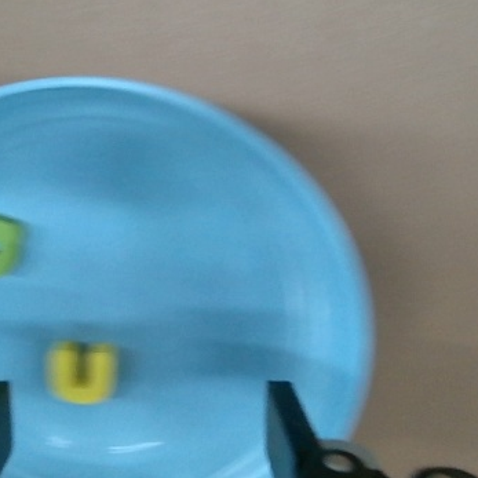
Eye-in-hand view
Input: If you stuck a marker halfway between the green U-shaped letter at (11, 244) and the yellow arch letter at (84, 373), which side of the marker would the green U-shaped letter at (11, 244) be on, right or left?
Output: left
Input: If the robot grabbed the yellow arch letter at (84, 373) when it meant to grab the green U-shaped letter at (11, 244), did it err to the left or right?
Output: right
